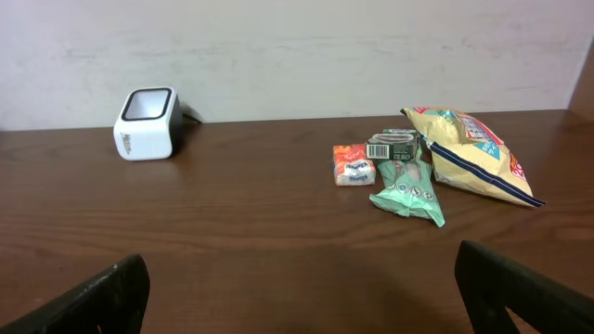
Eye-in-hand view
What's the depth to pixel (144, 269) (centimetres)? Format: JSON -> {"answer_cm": 8.8}
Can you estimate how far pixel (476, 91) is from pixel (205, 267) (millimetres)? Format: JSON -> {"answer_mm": 587}
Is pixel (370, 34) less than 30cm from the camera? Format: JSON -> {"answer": false}
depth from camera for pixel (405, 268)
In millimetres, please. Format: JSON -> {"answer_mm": 295}
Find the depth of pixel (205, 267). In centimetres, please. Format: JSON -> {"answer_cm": 30.5}
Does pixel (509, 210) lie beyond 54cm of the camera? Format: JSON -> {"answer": false}
